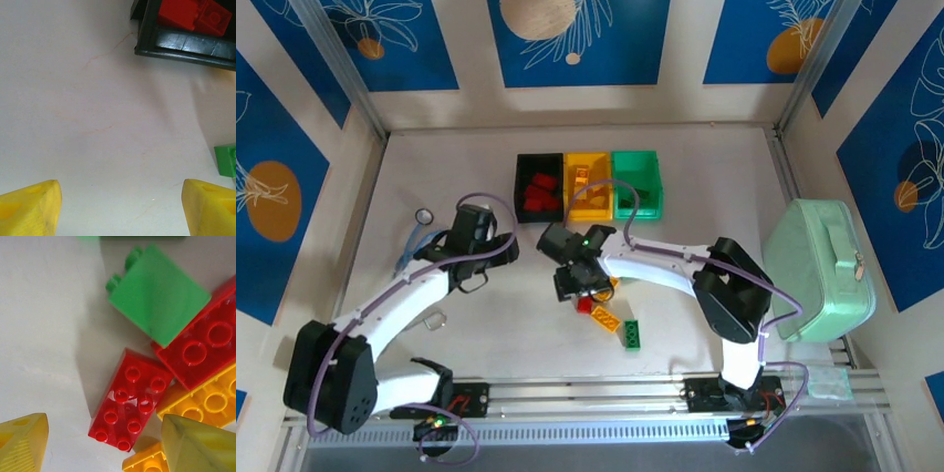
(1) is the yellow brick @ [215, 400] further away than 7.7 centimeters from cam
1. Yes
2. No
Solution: 1. Yes
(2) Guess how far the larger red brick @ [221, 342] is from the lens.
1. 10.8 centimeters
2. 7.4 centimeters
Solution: 1. 10.8 centimeters
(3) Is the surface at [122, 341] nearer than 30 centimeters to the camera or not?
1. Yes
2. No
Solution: 1. Yes
